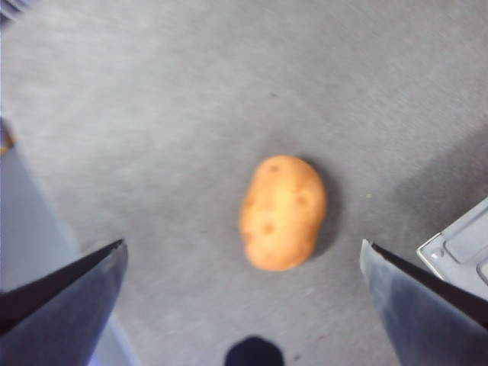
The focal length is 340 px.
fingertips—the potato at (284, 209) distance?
I estimate 12.0 cm.
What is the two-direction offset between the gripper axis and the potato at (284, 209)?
Move 2.5 cm to the right and 3.7 cm down.
